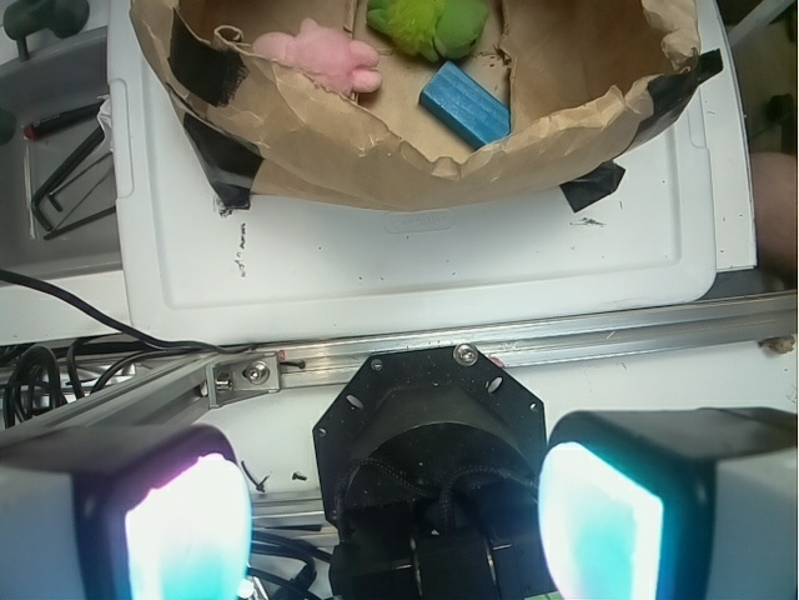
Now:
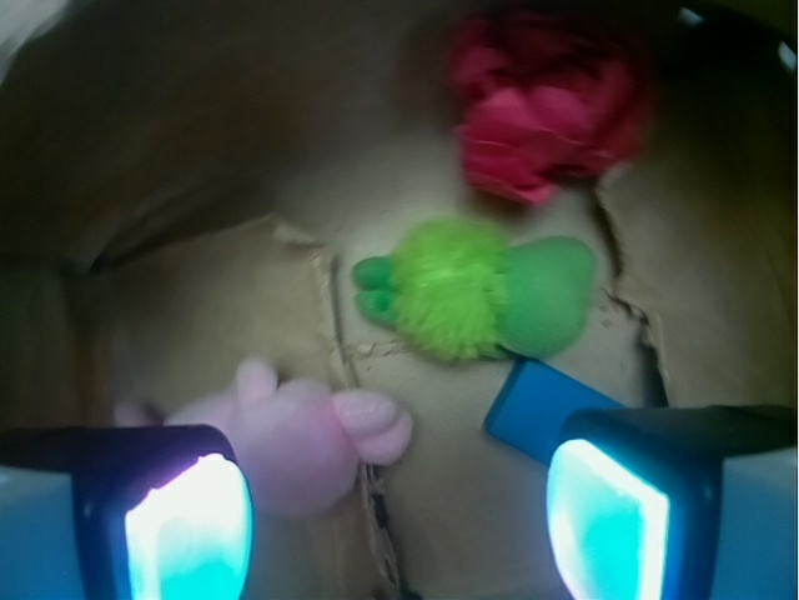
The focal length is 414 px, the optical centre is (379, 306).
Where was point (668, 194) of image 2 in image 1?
[538, 9]
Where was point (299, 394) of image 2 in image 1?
[333, 34]
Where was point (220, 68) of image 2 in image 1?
out of view
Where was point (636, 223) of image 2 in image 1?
[518, 17]
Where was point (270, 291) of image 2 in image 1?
[321, 3]
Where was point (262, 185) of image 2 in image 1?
out of view
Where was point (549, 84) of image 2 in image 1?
out of view
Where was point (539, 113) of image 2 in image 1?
out of view
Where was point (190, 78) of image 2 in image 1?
out of view
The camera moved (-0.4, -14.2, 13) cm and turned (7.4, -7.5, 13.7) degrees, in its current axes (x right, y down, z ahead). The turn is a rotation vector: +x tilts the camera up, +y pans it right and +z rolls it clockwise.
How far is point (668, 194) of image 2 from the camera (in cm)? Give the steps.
Same point in image 1: (538, 9)
Lens distortion: too large to triangulate
Depth ≈ 12.8 cm
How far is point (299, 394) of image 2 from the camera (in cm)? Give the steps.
Same point in image 1: (333, 34)
Lens distortion: too large to triangulate
Depth ≈ 11.8 cm
